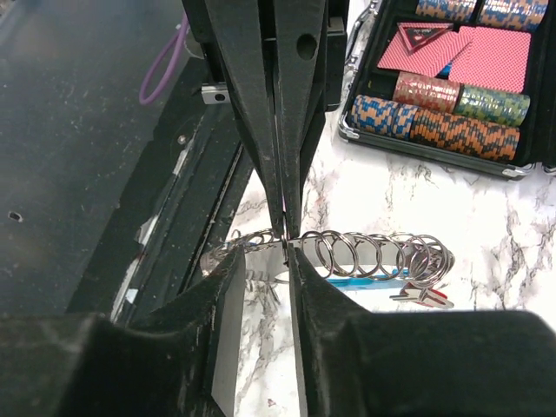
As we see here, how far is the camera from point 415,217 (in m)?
0.38

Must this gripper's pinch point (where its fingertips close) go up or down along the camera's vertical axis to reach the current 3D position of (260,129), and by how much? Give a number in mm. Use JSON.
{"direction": "up", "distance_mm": 53}

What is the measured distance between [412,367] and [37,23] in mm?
772

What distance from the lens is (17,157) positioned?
484 mm

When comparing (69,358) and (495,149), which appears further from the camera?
(495,149)

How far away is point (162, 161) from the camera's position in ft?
1.47

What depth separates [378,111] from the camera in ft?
1.25

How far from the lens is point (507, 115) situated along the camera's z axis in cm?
36.1

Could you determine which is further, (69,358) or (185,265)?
(185,265)

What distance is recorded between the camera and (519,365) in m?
0.03

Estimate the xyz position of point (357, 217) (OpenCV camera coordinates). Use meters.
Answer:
(0.088, 0.008, 0.388)

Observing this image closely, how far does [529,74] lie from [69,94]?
24.36 inches

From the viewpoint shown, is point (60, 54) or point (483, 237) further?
point (60, 54)

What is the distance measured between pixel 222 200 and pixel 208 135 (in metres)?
0.09

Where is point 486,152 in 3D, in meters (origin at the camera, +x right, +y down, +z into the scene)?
(0.217, -0.061, 0.356)

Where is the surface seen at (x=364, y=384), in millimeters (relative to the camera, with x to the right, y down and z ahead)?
(9, 18, 35)

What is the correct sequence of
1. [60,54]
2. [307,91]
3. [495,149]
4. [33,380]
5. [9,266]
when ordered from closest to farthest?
[33,380] < [307,91] < [495,149] < [9,266] < [60,54]

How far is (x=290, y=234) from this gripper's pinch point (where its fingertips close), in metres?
0.02

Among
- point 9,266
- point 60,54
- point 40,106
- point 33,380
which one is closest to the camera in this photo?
point 33,380

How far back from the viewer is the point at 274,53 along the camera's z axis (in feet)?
0.45

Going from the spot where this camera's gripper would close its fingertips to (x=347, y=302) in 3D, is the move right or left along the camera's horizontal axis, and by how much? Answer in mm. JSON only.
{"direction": "right", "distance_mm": 23}

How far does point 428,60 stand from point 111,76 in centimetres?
44.7

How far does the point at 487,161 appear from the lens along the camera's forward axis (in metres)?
0.35

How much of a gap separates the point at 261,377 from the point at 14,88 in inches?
22.54

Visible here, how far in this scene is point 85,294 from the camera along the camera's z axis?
1.309 ft

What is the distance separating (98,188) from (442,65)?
457mm

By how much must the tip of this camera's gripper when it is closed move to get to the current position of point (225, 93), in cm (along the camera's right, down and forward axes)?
(-2.5, -8.5, 4.1)
